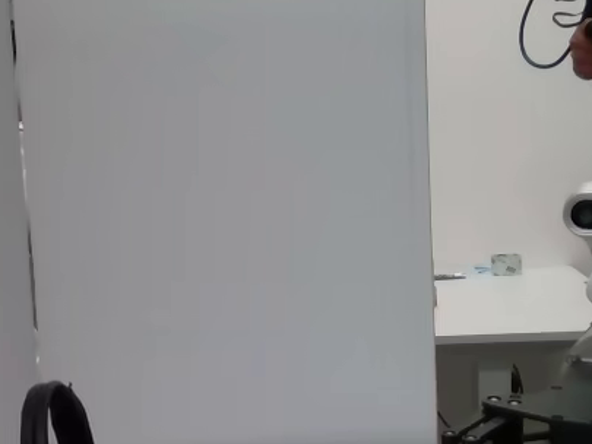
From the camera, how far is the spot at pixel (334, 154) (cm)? 81.5 cm
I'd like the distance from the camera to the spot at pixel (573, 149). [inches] 101.6 in
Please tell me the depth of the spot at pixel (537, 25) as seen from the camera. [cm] 257.5 cm
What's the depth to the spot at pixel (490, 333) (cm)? 174.8 cm
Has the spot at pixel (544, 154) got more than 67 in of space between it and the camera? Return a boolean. True
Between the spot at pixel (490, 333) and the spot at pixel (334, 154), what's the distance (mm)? 1037 mm
